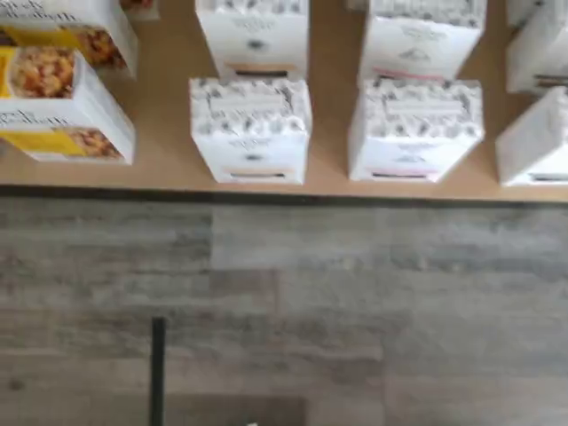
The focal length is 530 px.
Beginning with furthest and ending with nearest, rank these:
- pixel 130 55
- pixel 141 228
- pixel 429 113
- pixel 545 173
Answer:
pixel 141 228 → pixel 130 55 → pixel 545 173 → pixel 429 113

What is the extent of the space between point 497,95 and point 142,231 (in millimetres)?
547

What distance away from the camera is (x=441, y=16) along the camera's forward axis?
0.59 meters

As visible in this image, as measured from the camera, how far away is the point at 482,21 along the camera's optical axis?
58.3cm

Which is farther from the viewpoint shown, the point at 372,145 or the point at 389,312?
the point at 389,312

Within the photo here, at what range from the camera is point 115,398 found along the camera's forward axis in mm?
746

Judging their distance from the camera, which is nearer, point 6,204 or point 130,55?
point 130,55

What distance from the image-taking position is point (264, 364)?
29.66 inches

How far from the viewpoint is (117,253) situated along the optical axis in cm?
78.7

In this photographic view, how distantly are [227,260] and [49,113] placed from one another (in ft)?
1.05

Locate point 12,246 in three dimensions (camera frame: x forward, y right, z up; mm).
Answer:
(792, -409, -34)

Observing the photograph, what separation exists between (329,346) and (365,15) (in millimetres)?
481

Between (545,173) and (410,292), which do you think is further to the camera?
(410,292)

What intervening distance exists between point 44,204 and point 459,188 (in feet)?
1.97

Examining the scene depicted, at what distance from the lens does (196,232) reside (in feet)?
2.61

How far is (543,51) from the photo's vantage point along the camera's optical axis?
65.1 cm

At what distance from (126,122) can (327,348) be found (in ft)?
1.35

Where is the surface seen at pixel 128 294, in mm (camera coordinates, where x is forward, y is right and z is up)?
(775, -236, -103)

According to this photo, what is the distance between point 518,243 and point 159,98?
0.56 meters

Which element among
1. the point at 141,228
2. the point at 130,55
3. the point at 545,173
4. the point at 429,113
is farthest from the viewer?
the point at 141,228

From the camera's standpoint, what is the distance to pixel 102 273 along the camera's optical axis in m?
0.78

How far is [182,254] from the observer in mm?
787

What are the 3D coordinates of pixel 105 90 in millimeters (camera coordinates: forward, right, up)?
(622, -215, 152)
